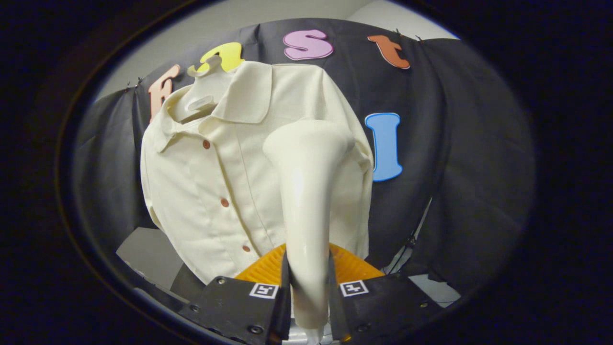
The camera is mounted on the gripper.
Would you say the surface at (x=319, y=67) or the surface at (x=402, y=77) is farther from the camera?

the surface at (x=402, y=77)

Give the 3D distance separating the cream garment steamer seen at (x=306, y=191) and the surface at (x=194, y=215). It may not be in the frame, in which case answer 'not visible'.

approx. 0.225 meters

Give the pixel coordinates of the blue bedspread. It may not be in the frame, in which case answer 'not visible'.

not visible

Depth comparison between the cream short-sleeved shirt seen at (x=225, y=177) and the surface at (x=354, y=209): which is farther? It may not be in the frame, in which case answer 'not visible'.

the surface at (x=354, y=209)

